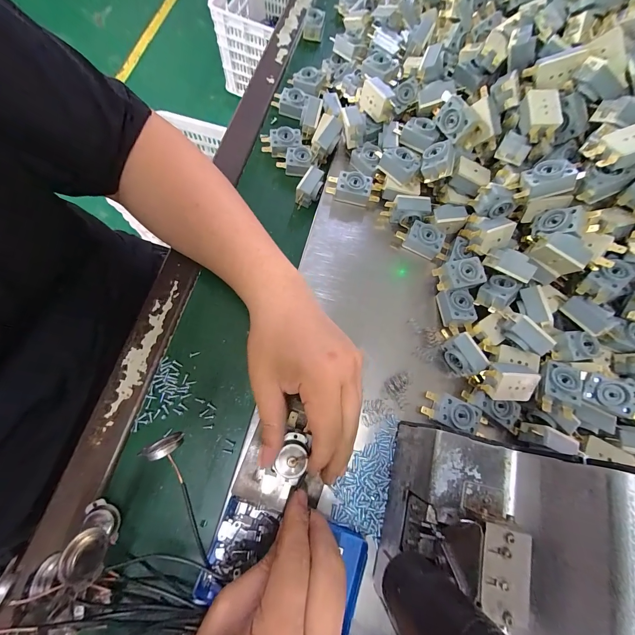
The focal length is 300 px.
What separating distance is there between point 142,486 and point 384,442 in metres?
0.21

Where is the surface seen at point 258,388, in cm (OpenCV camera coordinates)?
(-4.2, 5.1, 21.7)

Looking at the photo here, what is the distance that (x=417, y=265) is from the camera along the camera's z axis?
325mm

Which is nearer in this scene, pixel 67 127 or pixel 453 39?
pixel 67 127

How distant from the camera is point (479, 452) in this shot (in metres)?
0.20

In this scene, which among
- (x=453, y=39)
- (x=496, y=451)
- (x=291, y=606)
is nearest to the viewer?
(x=291, y=606)

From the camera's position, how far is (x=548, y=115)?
0.28 meters

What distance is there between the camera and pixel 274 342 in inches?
8.50

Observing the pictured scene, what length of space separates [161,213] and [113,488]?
0.788 ft

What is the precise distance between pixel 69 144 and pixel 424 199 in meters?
0.31

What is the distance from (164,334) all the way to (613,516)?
33.6cm

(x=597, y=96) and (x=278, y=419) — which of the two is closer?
(x=278, y=419)

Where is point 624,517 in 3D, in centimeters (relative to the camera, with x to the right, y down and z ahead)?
(13.8, 9.0, 13.5)

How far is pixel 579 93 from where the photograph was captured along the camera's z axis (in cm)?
28.6

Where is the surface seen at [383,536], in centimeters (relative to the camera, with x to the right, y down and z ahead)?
(5.3, 17.8, 24.5)

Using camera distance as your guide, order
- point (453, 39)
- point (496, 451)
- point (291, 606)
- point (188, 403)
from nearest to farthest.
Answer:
point (291, 606) → point (496, 451) → point (188, 403) → point (453, 39)

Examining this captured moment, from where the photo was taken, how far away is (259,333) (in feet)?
0.75

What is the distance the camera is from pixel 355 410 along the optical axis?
0.687ft

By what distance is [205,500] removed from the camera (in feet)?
0.86

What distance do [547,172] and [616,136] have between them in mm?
56

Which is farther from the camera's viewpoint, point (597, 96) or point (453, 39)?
point (453, 39)

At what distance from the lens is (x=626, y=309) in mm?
280

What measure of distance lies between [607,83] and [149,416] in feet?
1.69
